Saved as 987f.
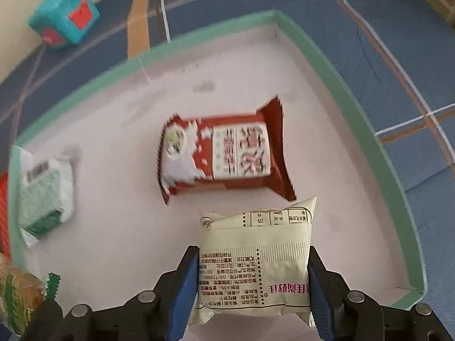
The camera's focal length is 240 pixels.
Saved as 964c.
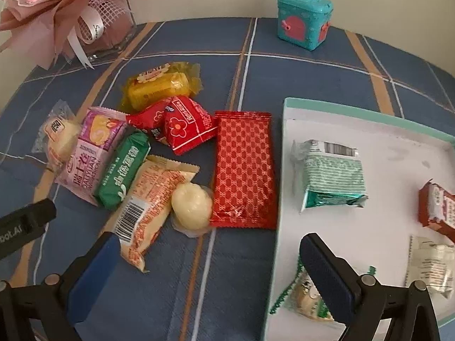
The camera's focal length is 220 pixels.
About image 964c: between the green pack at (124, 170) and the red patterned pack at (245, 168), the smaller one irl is the green pack.
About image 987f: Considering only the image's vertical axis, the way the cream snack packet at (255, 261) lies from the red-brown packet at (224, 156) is down.
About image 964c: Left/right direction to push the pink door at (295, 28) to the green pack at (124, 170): left.
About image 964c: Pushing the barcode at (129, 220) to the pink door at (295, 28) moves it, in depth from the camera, farther
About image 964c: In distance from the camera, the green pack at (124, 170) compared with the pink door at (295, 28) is closer.
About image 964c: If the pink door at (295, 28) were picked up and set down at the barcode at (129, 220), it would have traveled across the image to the left.
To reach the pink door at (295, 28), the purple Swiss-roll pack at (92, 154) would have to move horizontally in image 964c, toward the right.
